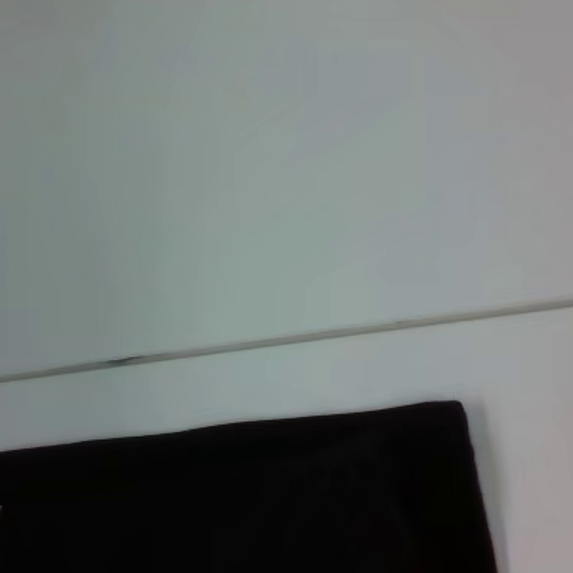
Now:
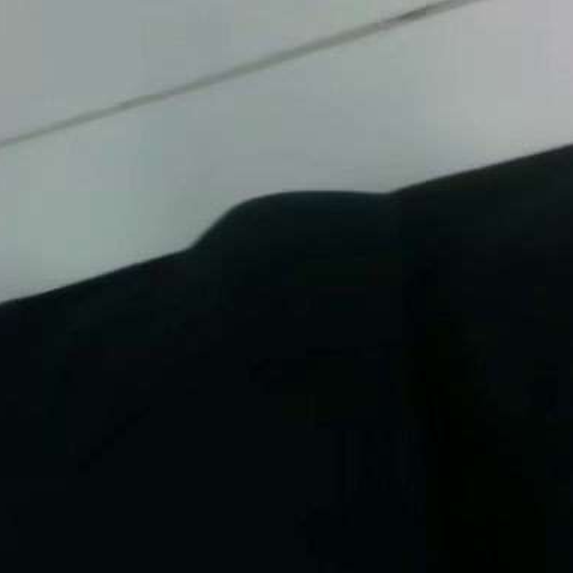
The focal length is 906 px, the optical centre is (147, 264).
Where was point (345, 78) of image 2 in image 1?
[74, 407]
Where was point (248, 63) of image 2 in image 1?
[2, 377]
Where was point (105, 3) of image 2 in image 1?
out of view
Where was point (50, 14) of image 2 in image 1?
out of view
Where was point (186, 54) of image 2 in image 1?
out of view
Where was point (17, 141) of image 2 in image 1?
out of view
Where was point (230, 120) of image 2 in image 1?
out of view
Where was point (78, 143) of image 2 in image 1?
out of view
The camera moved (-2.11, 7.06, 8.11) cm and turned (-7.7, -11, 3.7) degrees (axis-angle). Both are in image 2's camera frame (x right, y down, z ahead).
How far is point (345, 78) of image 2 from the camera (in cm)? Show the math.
Same point in image 1: (74, 407)
Lens distortion: small
Corrected for the turn = (74, 407) rotated by (7.7, 11, -3.7) degrees = (254, 283)
Parallax in y = 283 − 78 = 205 px
Pixels from centre = 283 − 264 = 19 px
Depth = (focal length × move down − pixels from centre × move ahead) ÷ parallax = (906 × 7.06 − 19 × 8.11) ÷ 205 = (6396.36 − 154.09) ÷ 205 = 6242.27 ÷ 205 = 30.5 cm
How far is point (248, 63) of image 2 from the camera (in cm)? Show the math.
Same point in image 1: (2, 377)
Lens distortion: small
Corrected for the turn = (2, 377) rotated by (7.7, 11, -3.7) degrees = (181, 257)
Parallax in y = 257 − 63 = 194 px
Pixels from centre = 257 − 264 = -7 px
Depth = (focal length × move down − pixels from centre × move ahead) ÷ parallax = (906 × 7.06 − (-7) × 8.11) ÷ 194 = (6396.36 − (-56.77)) ÷ 194 = 6453.13 ÷ 194 = 33.3 cm
